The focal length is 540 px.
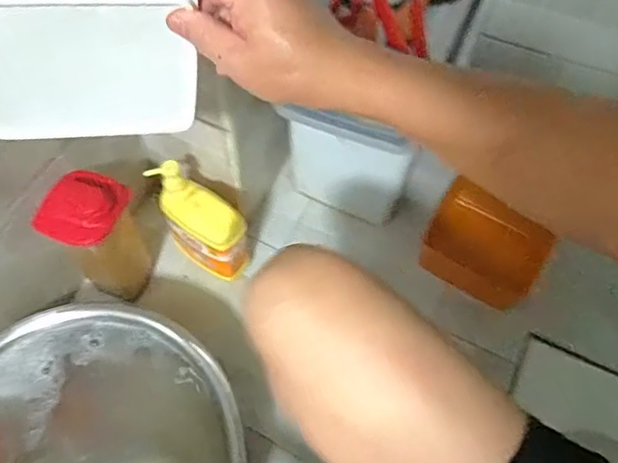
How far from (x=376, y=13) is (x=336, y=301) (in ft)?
1.250

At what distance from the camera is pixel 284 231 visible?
3.494ft

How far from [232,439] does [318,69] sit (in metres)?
0.567

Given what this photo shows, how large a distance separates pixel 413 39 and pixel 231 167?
397 millimetres

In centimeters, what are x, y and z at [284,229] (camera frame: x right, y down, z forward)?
(-5.2, -0.7, 106.5)

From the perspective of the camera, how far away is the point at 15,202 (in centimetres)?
72.8

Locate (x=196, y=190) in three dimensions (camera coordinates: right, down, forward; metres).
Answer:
(-0.177, -0.065, 0.822)

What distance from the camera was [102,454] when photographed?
0.755 meters

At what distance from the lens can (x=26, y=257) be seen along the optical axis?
807 millimetres

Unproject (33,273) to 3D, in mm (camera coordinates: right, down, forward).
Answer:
(-444, 67, 838)

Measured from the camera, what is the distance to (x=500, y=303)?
97.4 centimetres

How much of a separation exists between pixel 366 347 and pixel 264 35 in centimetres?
25.3

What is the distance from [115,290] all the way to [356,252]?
45.5cm

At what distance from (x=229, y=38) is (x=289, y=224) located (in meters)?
0.728

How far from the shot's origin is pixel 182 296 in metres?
1.034

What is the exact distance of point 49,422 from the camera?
749 mm

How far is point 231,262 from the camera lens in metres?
0.891

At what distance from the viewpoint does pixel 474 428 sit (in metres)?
0.434
